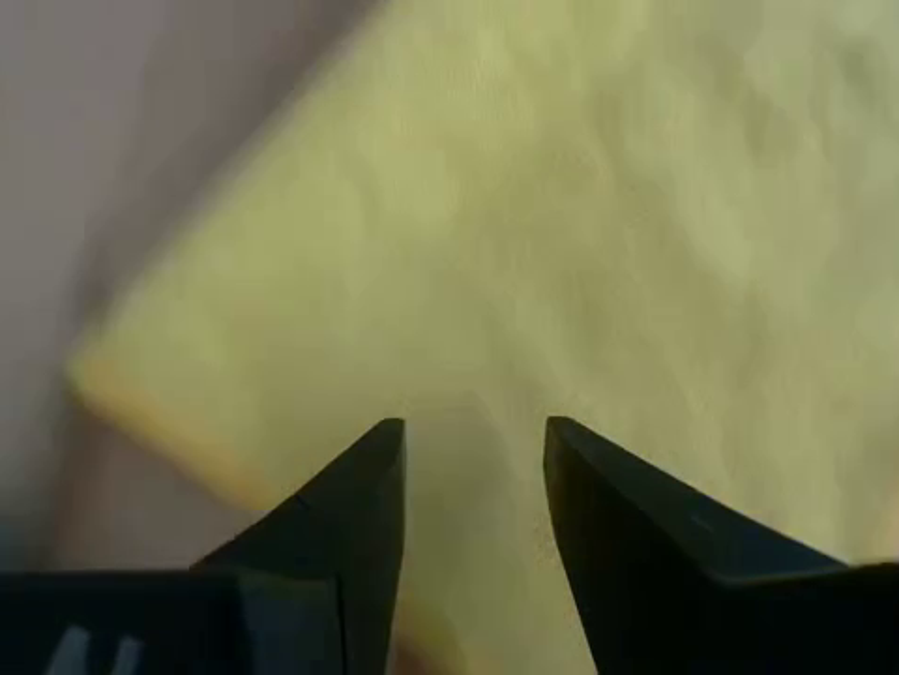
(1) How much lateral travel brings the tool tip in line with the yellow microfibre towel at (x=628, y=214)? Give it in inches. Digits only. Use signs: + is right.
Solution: 1.4
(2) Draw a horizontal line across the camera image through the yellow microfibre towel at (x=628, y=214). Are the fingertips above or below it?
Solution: below
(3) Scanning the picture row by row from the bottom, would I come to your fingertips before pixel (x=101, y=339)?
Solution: yes
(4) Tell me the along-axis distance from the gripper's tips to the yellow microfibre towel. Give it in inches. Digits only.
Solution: 1.6
